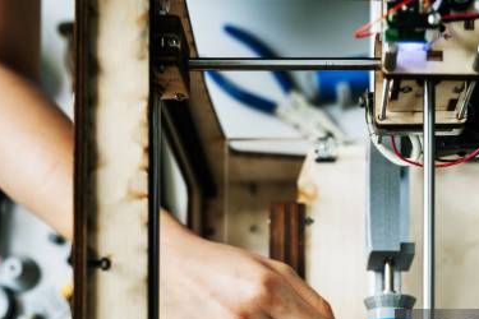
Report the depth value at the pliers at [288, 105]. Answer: about 101.9 cm
